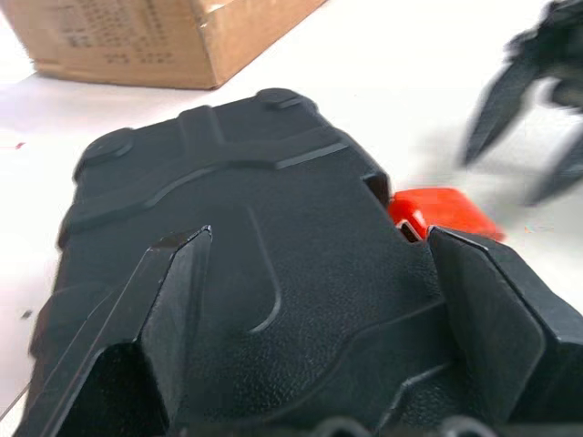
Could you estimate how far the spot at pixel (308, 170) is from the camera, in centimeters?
14.5 centimeters.

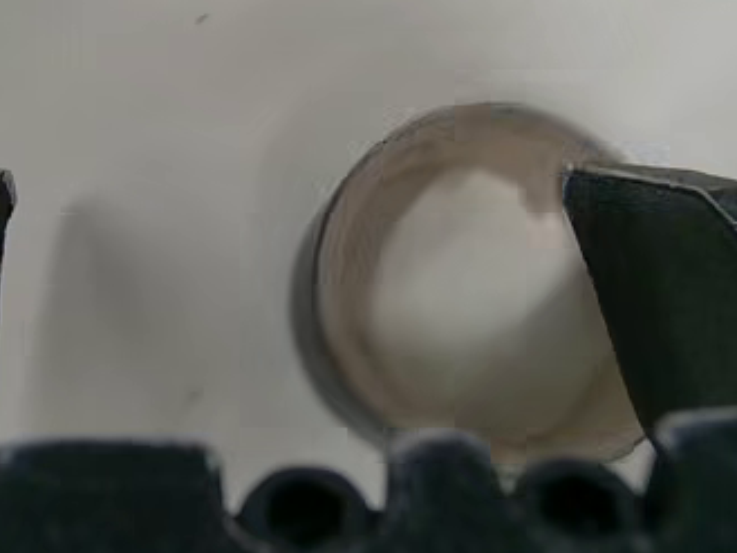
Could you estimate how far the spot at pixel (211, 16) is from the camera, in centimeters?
13.6 centimeters.

